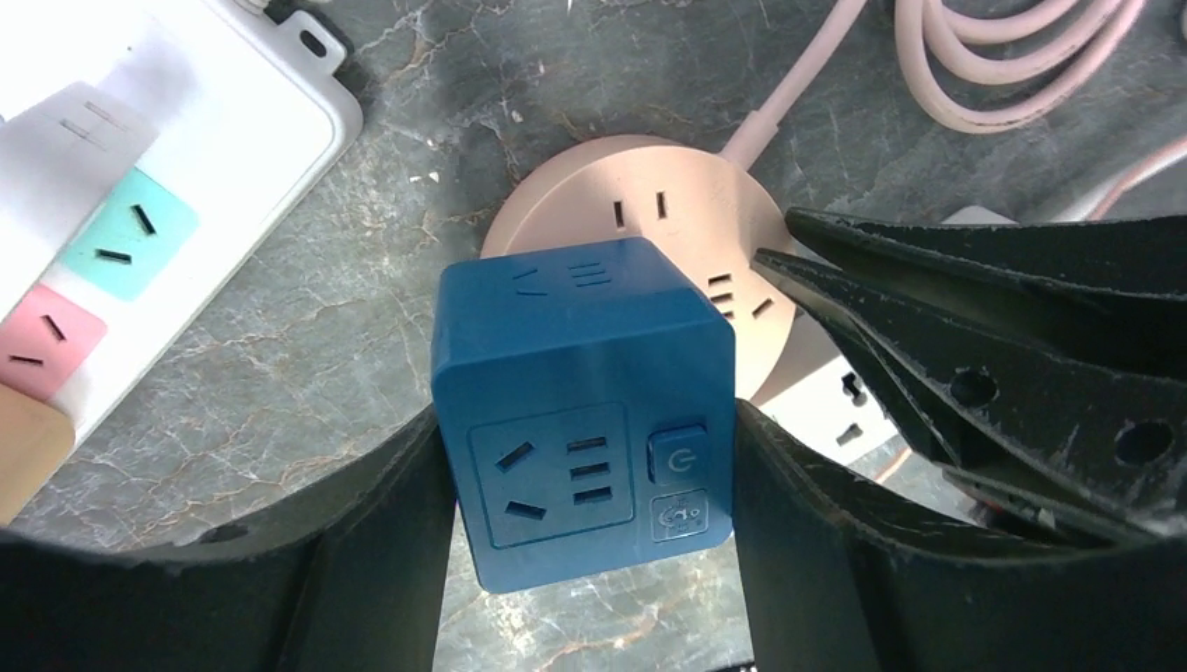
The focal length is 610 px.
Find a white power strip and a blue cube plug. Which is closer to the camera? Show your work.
White power strip: at (224, 76), depth: about 13.9 cm
Blue cube plug: at (583, 342), depth: about 11.0 cm
Compare the depths: 11.0 < 13.9
Closer to the camera: blue cube plug
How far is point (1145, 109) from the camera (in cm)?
22.0
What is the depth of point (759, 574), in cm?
11.4
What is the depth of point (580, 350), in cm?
11.0
